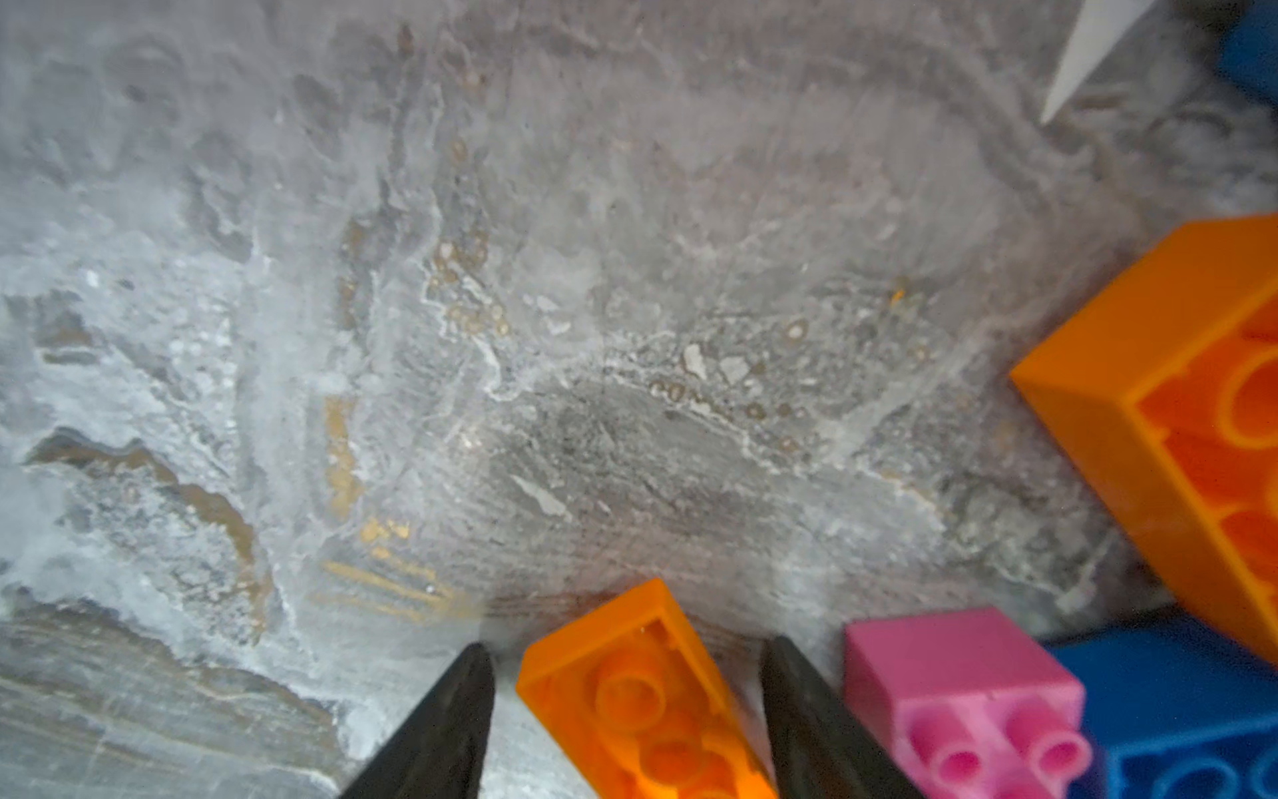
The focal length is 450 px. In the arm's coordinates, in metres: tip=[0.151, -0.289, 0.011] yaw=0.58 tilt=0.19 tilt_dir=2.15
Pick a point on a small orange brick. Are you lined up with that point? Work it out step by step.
Small orange brick: at (643, 697)
Spot straight below the gripper: (620, 670)
Gap right in the picture ≈ 0.004 m
Gap up in the picture ≈ 0.001 m
Picture right, in the arm's axes = (cos(yaw), sin(yaw)) = (cos(0.58), sin(0.58)) = (0.836, 0.548)
Picture up, in the arm's axes = (-sin(yaw), cos(yaw)) = (-0.548, 0.836)
Move = gap right * picture right + gap up * picture up = 0.004 * (0.836, 0.548) + 0.001 * (-0.548, 0.836) = (0.003, 0.003) m
Target = tip + move = (0.151, -0.289) + (0.003, 0.003) = (0.154, -0.286) m
Distance to move = sqrt(0.003^2 + 0.003^2) = 0.004 m
Lined up (within 0.02 m)? 0.004 < 0.02, so yes
